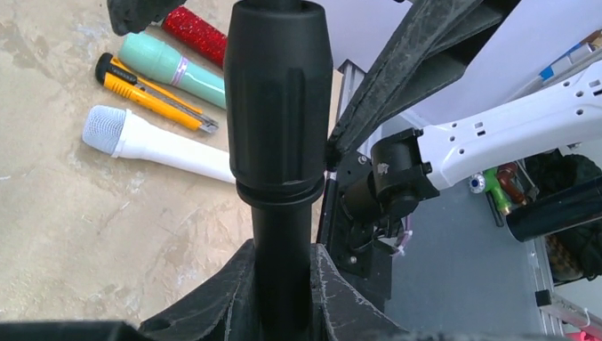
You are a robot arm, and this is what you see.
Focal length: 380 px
(1) What depth does the camera see the point at 14,32 at?
Solution: approx. 39.6 centimeters
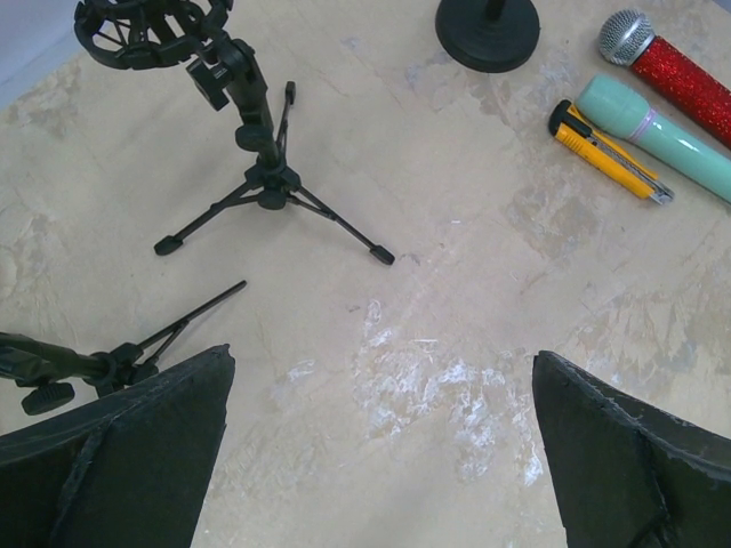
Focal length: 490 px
(2) What depth does the camera see the point at 704,51 at?
Solution: approx. 51.6 centimeters
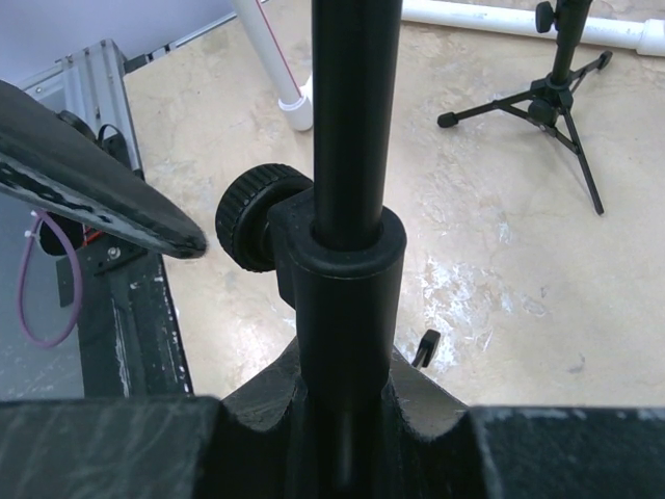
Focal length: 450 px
(3) What depth does the camera see the point at 614,369 at?
Solution: approx. 36.0 centimeters
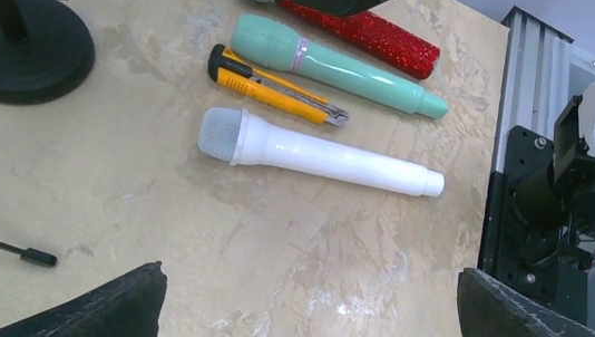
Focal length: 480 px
(4) What depth does the camera see the point at 332,196 at?
Solution: approx. 45.1 centimeters
